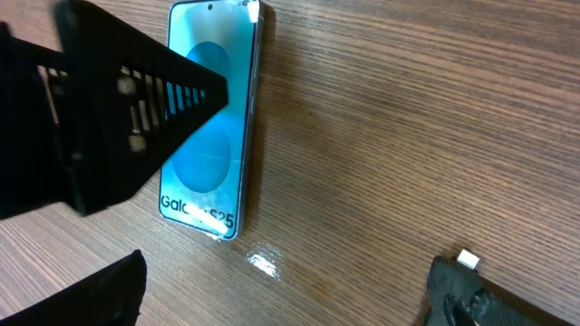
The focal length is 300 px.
Measured along the approach axis, the fingertips are short of the phone by 11.8 centimeters.
As shown by the wrist cam, the gripper reaches the phone in aim by moving up.
The off-center distance of the phone from the gripper centerline is 4.4 centimeters to the left.
